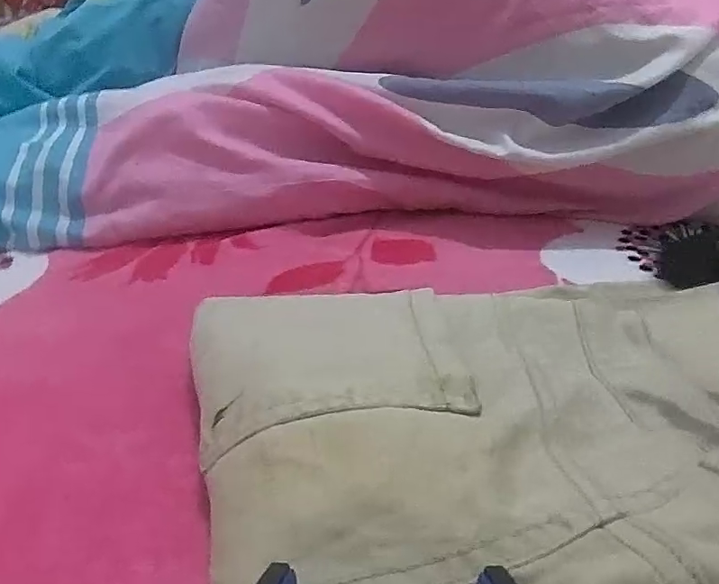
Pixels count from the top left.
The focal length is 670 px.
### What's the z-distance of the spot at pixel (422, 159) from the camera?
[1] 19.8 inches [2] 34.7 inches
1

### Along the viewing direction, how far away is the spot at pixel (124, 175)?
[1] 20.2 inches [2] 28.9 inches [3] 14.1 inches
1

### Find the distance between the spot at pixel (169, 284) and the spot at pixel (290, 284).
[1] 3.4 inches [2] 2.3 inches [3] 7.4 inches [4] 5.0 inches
1

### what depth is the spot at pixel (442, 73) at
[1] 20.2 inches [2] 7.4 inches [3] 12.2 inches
1

